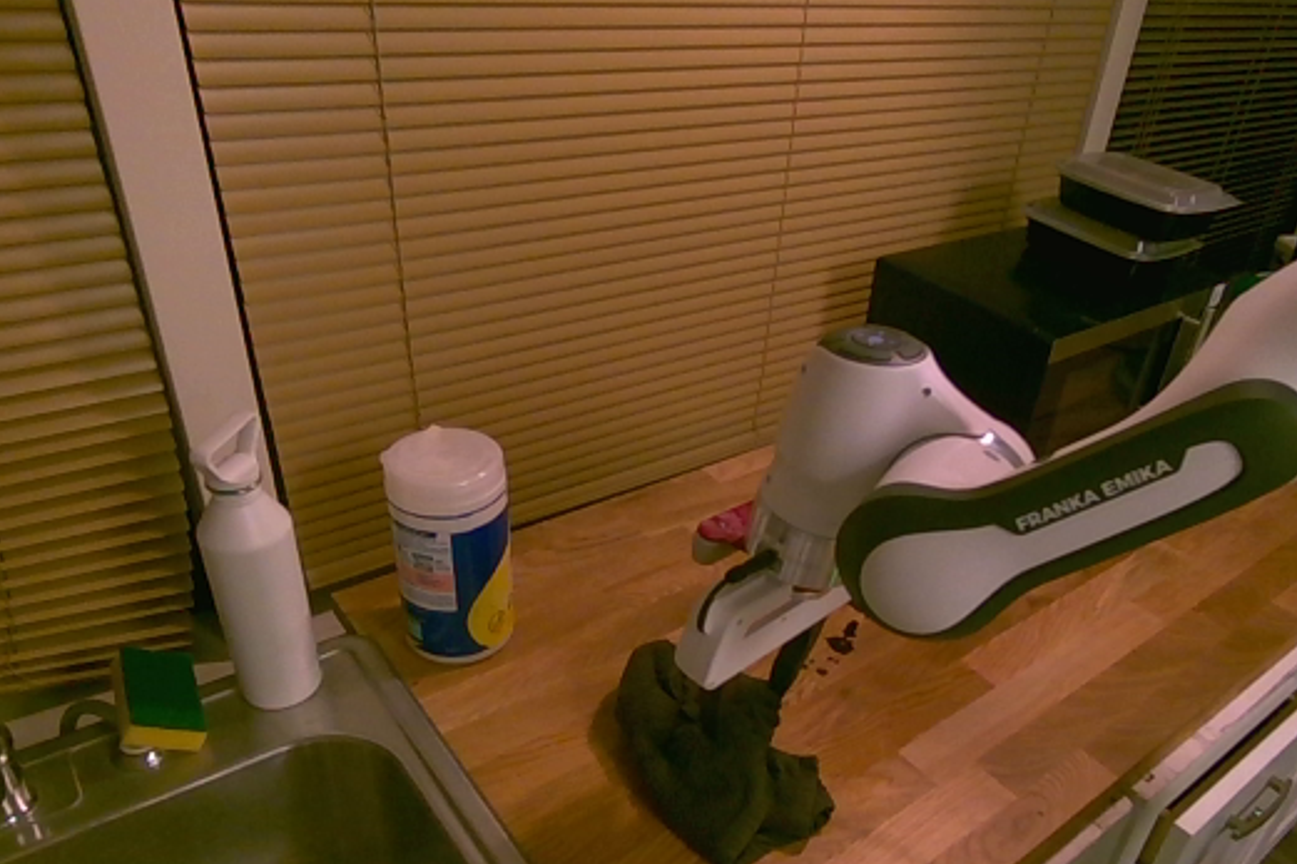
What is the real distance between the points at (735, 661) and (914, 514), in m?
0.21
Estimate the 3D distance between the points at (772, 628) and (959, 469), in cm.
20.4
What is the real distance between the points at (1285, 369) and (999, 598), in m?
0.18
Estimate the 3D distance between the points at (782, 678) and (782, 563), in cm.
19.0
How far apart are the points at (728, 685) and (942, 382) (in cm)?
27.8
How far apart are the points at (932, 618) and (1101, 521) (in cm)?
10.6
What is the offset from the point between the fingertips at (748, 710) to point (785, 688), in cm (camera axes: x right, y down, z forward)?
3.3, -1.5, 2.0
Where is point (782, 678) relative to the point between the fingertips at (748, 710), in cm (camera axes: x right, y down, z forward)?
3.0, -2.4, 1.8
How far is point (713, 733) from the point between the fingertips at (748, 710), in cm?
4.9
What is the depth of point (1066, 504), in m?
0.52
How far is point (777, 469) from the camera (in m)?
0.69
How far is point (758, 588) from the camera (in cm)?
69.0
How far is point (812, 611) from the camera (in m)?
0.77
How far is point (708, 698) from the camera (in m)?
0.78
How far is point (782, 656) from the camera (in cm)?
84.4
